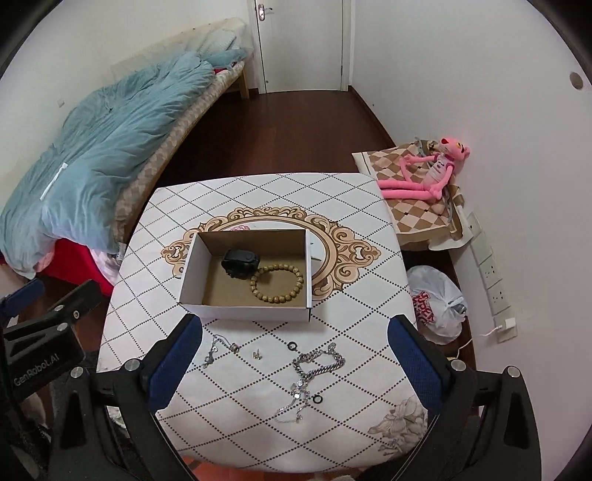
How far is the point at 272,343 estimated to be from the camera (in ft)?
1.019

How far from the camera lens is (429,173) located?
69.9 centimetres

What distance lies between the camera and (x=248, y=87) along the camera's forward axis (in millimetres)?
1892

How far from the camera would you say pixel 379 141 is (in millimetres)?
1371

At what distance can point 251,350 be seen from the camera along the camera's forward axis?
30.5 centimetres

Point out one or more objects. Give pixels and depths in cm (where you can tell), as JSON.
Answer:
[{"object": "black watch", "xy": [239, 263], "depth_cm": 33.2}, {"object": "silver chain", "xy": [319, 363]}, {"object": "counter", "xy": [369, 229], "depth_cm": 41.0}]

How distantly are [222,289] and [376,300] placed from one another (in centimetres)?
24.8

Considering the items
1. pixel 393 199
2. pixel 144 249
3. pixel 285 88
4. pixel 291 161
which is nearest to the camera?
pixel 144 249

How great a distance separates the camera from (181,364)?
0.263 feet

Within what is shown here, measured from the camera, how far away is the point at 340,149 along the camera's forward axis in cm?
131.1

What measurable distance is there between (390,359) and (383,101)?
1.574 m

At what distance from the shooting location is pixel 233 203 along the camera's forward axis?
18.25 inches

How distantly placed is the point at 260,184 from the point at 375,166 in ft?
1.856

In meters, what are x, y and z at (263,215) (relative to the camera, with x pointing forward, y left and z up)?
(0.440, 0.059, 0.070)

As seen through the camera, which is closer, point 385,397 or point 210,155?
point 385,397

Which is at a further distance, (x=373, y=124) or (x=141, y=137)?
(x=373, y=124)

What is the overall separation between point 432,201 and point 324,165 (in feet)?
2.193

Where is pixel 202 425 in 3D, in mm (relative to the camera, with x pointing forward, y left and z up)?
(240, 133, -253)
